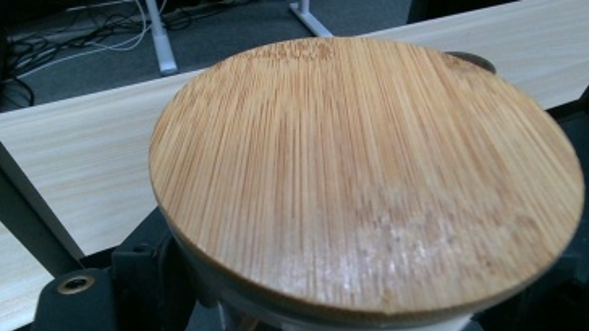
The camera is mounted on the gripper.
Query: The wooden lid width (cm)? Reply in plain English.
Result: A grasp on the wooden lid requires a jaw opening of about 5 centimeters.
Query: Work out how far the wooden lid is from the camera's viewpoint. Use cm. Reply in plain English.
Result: From the viewpoint of this photo, the wooden lid is 4 centimeters away.
